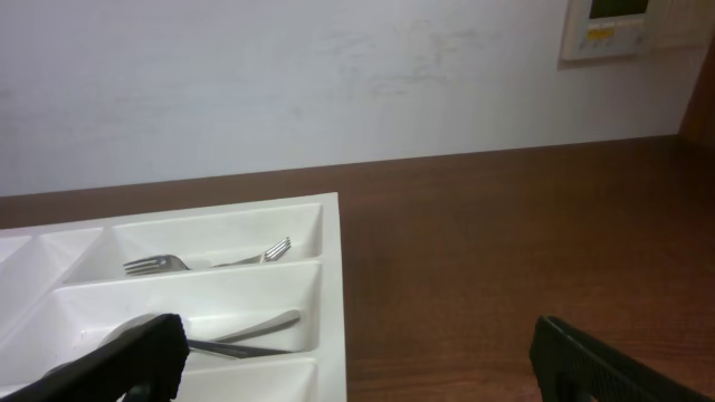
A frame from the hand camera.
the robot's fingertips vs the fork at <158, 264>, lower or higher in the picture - Lower.
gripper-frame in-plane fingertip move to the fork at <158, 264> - Left: 213 millimetres and down: 153 millimetres.
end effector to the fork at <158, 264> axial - 251 millimetres.
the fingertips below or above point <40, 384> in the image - Above.
